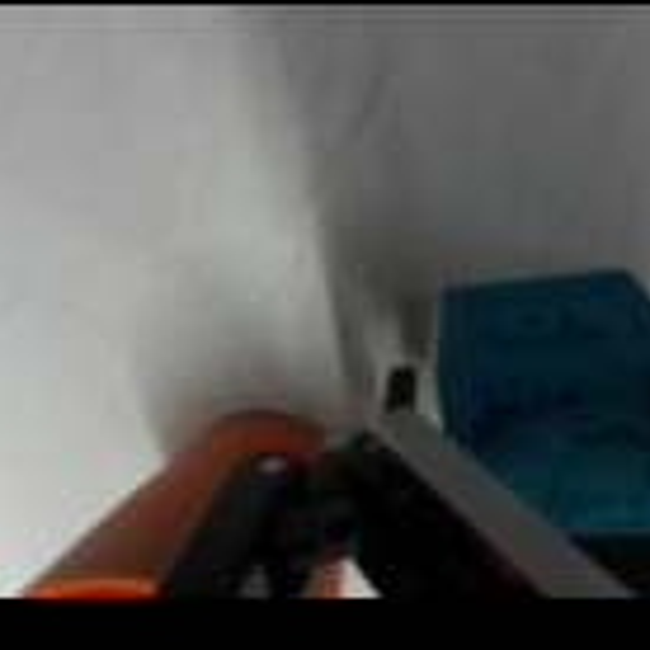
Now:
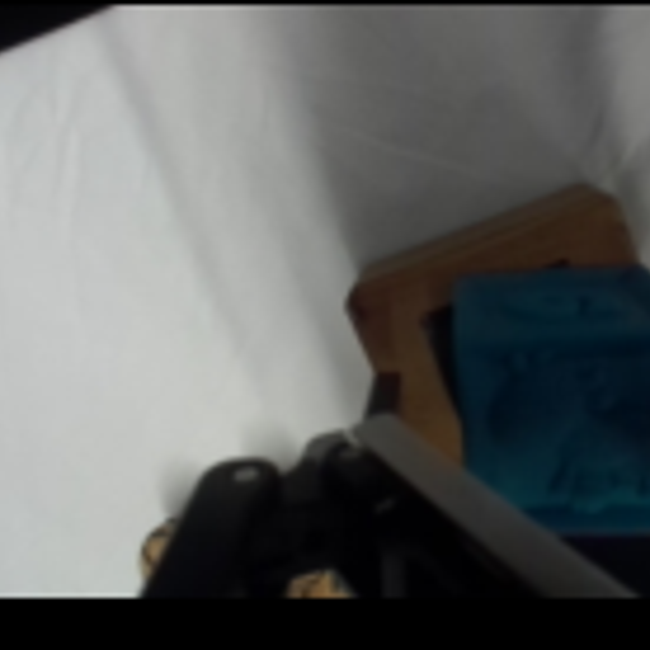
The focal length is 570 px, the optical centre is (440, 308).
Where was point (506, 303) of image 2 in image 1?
moved
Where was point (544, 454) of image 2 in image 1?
moved
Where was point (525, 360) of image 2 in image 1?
moved
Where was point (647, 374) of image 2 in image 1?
moved
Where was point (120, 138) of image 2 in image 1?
out of view
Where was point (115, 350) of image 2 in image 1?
out of view
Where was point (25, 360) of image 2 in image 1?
out of view
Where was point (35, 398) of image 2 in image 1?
out of view
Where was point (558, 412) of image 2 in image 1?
moved
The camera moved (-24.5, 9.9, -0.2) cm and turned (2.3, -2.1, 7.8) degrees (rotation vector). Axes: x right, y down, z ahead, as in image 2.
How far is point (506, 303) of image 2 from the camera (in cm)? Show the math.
Same point in image 1: it moved, so can't triangulate
Depth by eye ≈ 14.1 cm
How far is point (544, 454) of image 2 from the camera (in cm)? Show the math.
Same point in image 1: it moved, so can't triangulate
Depth by eye ≈ 12.8 cm
